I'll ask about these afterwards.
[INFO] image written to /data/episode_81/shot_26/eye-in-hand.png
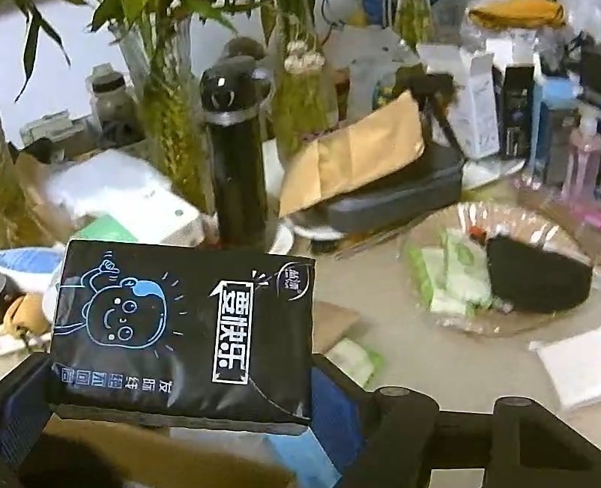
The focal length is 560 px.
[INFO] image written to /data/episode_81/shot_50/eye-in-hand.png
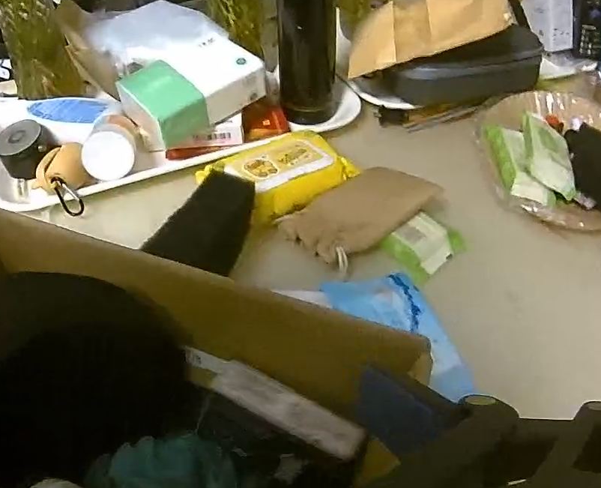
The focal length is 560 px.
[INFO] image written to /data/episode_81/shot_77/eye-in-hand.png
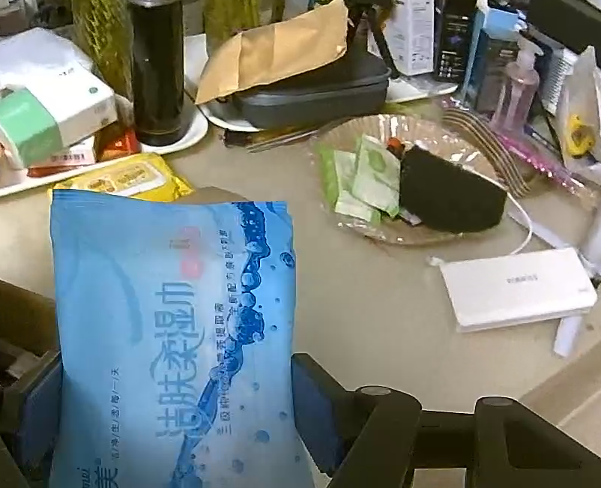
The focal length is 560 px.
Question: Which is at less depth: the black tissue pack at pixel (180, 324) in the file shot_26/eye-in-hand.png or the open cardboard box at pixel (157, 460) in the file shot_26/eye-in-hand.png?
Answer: The black tissue pack.

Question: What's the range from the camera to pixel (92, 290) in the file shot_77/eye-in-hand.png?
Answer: 13.4 cm.

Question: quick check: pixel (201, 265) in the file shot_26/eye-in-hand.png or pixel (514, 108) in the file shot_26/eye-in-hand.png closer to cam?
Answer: Pixel (201, 265) in the file shot_26/eye-in-hand.png.

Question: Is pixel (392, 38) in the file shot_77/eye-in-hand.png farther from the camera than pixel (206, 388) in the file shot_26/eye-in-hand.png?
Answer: Yes.

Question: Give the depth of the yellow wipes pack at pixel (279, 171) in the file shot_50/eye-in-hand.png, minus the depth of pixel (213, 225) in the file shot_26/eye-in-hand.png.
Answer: -19.9 cm.

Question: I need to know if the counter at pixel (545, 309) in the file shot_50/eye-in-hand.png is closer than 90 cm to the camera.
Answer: Yes.

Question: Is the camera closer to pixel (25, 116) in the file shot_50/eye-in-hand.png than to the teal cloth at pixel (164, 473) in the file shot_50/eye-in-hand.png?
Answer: No.

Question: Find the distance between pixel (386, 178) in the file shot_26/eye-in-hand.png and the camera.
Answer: 70.4 cm.

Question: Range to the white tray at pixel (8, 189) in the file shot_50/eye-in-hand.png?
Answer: 54.9 cm.

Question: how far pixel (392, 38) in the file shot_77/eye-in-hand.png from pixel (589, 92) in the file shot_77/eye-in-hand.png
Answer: 32.7 cm.

